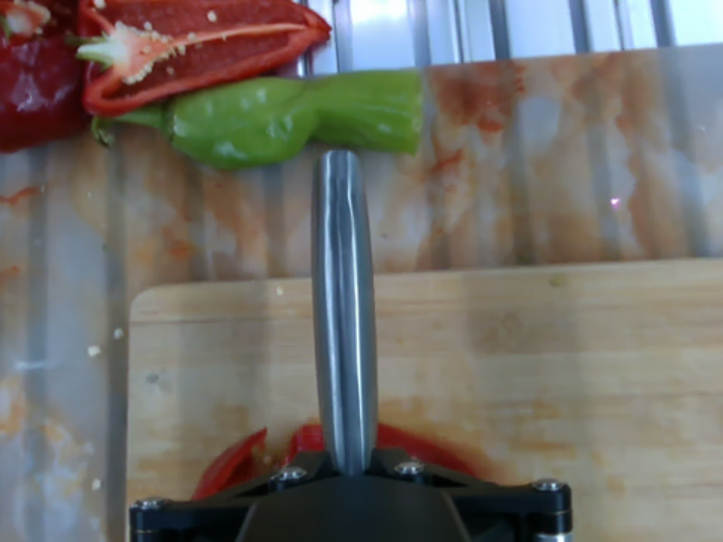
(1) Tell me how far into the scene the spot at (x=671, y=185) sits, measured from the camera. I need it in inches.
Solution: 13 inches
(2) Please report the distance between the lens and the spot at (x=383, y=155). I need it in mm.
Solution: 342 millimetres
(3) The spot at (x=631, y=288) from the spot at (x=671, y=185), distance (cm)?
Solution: 6 centimetres
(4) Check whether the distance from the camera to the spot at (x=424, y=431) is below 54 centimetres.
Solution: yes
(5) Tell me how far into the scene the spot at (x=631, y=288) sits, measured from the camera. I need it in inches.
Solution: 12 inches
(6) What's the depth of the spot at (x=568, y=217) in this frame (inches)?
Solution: 13 inches
